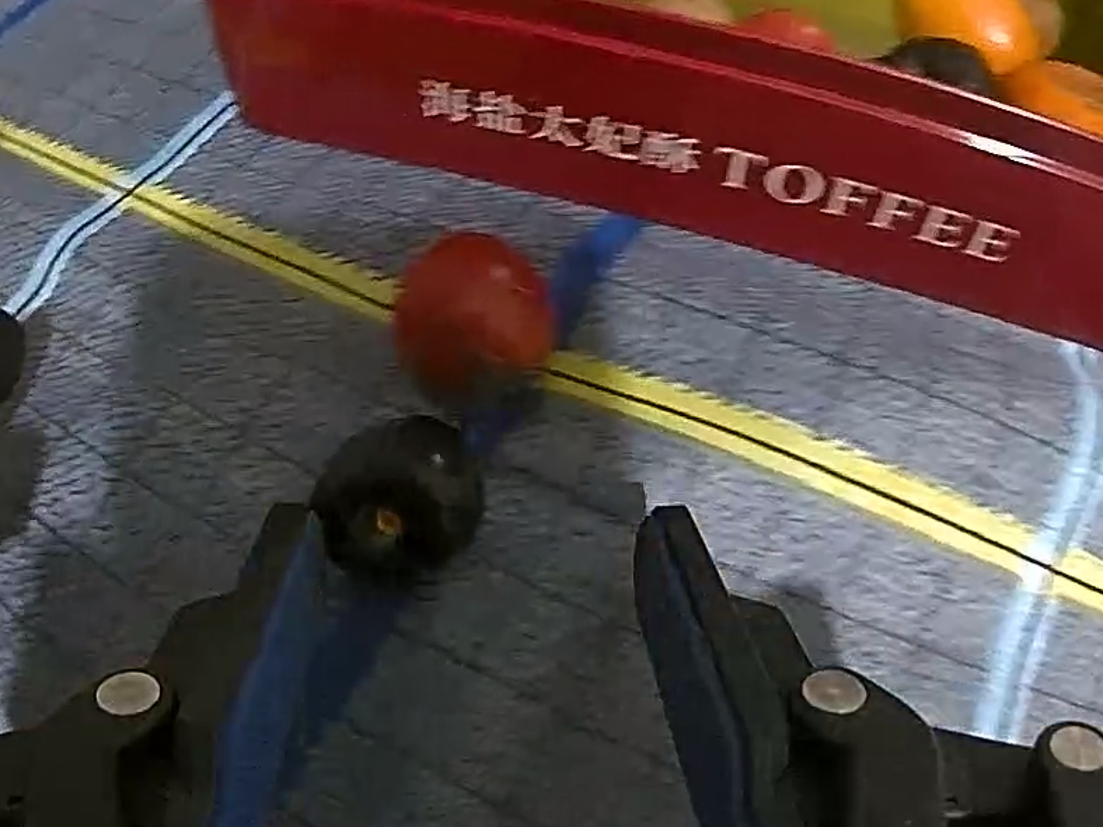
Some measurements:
If you scatter-plot the objects' pixel coordinates on matplotlib's default y-up axes without inverting them, which of the dark round fruit at (401,491) or the red fruit at (471,320) is plotted higher?

the dark round fruit

Scrolling through this picture from its upper end, which of the red fruit at (471,320) or the dark round fruit at (401,491) do you come across first?

the red fruit

